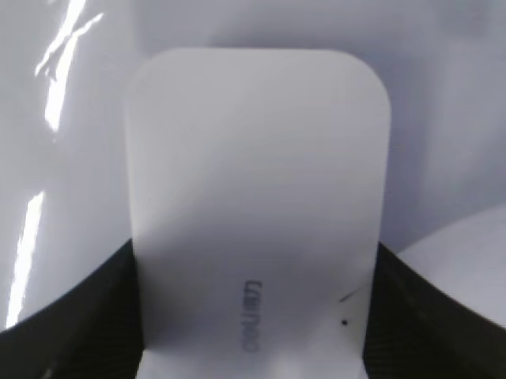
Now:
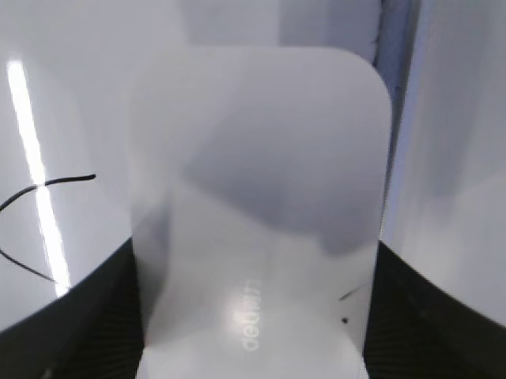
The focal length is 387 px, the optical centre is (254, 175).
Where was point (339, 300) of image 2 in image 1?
moved
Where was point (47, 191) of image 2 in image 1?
out of view
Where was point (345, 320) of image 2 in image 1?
moved
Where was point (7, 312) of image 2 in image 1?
out of view
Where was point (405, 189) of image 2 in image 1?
out of view
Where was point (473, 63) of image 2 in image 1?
out of view
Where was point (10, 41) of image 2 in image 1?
out of view
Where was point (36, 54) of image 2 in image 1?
out of view
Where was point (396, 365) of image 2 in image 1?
on the gripper
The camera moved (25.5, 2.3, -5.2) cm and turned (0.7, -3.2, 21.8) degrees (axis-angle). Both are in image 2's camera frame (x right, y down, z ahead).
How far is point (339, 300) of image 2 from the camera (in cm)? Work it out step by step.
In image 1: it moved, so can't triangulate
Estimated depth: about 10.2 cm
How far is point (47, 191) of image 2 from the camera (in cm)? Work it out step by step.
In image 1: out of view, so can't triangulate
Estimated depth: about 18.3 cm
